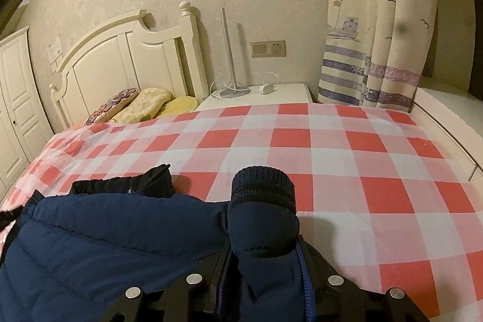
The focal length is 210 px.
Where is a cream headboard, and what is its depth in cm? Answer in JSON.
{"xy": [124, 53], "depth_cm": 75.8}
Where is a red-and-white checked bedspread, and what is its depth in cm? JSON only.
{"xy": [330, 157], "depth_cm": 24.4}
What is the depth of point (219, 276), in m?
0.08
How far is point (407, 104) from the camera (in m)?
0.33
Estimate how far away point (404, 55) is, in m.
0.25
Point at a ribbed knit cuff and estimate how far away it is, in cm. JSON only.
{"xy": [262, 186], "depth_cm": 11.9}
